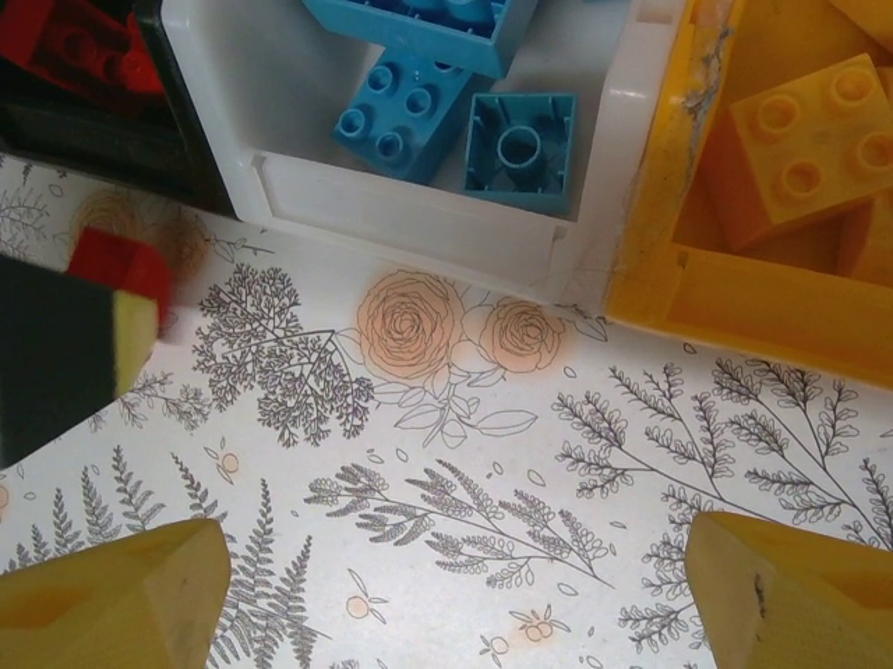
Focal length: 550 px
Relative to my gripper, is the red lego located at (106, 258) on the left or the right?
The answer is left.
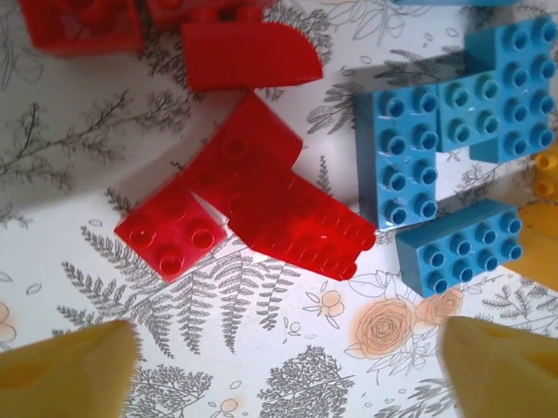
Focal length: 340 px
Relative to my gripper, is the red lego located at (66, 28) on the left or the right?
The answer is left.
